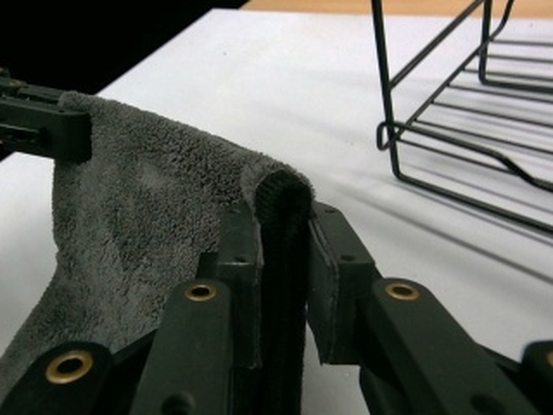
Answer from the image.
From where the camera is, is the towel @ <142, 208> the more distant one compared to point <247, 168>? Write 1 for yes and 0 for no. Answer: 1
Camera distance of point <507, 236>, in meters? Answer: Around 0.200 m.
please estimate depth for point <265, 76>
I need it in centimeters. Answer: About 38.7 cm.
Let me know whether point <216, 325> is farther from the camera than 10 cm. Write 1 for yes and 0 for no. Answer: 0
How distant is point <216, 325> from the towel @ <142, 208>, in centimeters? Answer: Roughly 10.6 cm in a straight line.
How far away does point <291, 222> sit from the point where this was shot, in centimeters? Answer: Point <291, 222> sits about 9.6 cm away.
